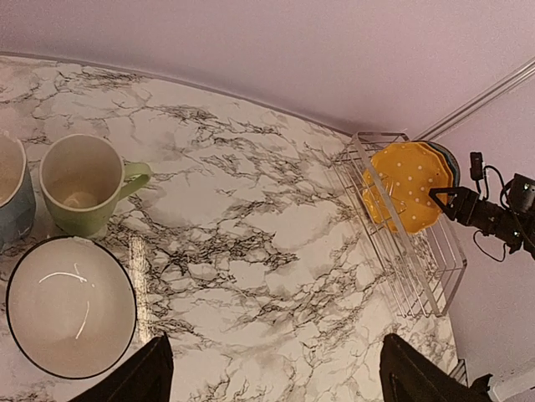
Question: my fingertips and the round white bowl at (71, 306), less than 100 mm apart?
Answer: No.

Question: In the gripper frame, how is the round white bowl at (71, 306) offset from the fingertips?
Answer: 203 mm to the left / 95 mm down / 97 mm forward.

